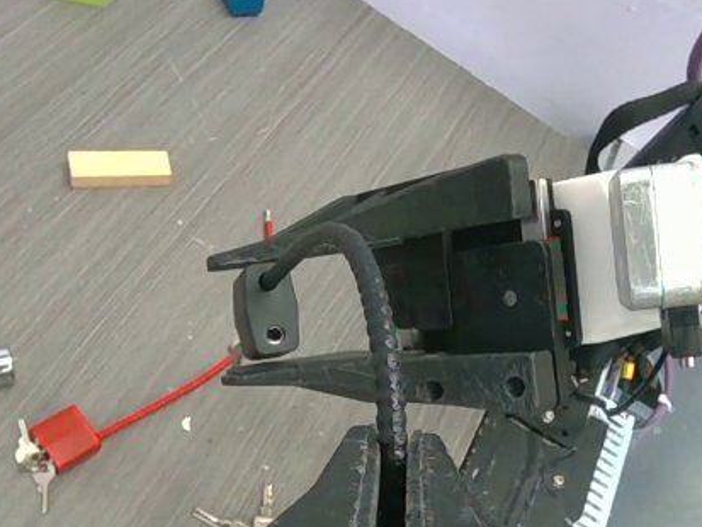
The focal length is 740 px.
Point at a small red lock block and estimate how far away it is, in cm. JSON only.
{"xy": [63, 434], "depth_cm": 46.1}
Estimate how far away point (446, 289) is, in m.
0.291
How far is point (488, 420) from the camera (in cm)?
60.5
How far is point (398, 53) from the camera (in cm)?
78.0
